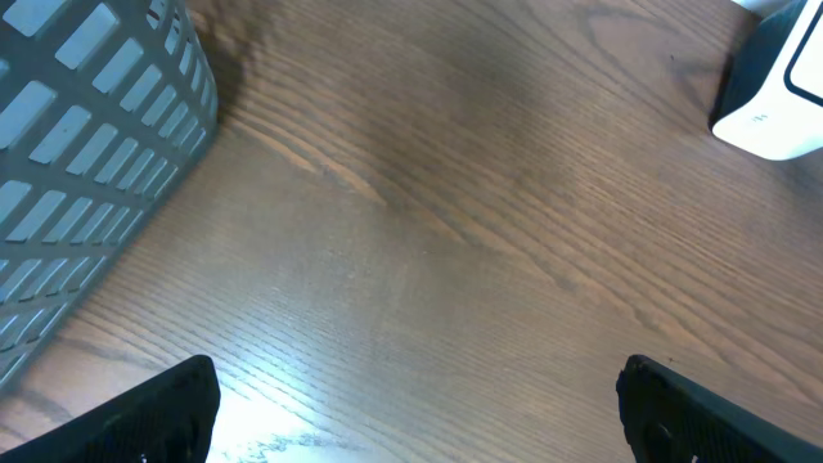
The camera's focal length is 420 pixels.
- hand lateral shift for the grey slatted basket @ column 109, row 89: 12.7 cm to the left
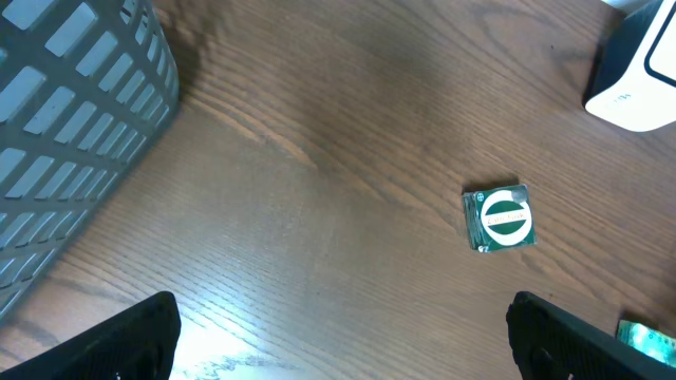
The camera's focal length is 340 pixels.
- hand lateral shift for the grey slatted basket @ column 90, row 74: 12.8 cm to the left
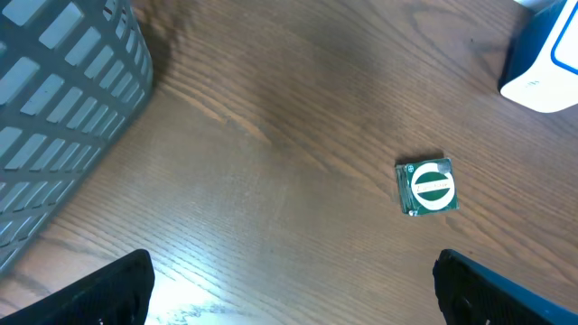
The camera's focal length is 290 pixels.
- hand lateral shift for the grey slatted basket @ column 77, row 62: 12.7 cm to the left
